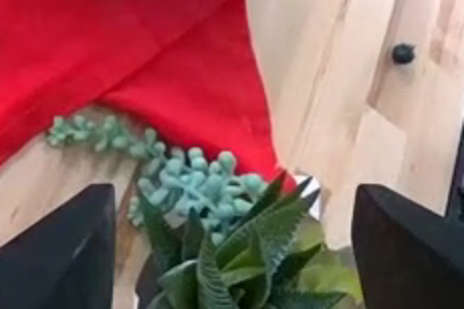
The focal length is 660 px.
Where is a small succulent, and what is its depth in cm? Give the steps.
Position in the image: (230, 301)
Edge pixels: (154, 298), (340, 292)
Size in the image = √((340 - 154)² + (298 - 292)²) = 186 px
True size ≈ 6.9 cm
Distance from the camera = focal length × true size / size in the image = 660 × 6.9 / 186 = 24.5 cm
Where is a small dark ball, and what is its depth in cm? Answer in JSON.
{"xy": [406, 51], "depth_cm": 46.2}
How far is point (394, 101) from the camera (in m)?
0.46
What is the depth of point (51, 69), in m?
0.32
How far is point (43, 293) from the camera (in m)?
0.07
